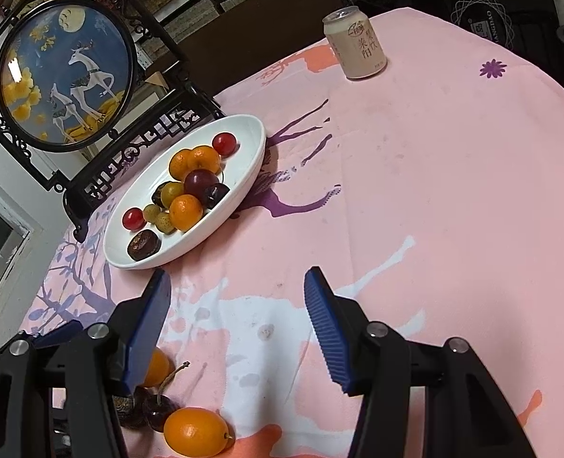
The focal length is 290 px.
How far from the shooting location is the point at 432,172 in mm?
200

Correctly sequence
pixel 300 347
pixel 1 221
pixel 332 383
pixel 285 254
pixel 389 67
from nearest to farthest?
1. pixel 332 383
2. pixel 300 347
3. pixel 285 254
4. pixel 389 67
5. pixel 1 221

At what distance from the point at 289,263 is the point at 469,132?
18.4 centimetres

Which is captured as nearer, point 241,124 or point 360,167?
point 360,167

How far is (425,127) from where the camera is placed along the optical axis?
0.752 ft

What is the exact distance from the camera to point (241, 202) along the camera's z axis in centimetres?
29.9

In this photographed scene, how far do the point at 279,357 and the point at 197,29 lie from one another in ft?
4.090

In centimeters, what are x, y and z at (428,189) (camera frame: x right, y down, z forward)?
(10.9, -2.6, 19.4)

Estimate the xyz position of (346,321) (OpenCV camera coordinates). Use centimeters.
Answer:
(2.2, 3.0, 9.1)

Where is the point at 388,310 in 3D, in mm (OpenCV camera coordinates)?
(64, 49, 161)

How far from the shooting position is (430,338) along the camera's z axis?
0.138 metres

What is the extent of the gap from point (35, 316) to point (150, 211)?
14.39 inches

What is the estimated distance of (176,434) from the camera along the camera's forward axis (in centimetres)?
13.5

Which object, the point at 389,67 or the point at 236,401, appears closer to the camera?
the point at 236,401

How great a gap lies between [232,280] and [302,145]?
16.2 cm

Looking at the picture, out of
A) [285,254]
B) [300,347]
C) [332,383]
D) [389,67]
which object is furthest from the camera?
[389,67]

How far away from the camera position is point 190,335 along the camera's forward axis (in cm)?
22.0

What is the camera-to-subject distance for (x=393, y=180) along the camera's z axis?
21.7 cm

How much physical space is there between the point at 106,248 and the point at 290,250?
0.241 metres

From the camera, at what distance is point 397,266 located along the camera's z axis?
175 millimetres

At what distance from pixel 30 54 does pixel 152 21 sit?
0.812 ft

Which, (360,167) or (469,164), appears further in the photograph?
(360,167)

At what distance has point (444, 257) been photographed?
160mm
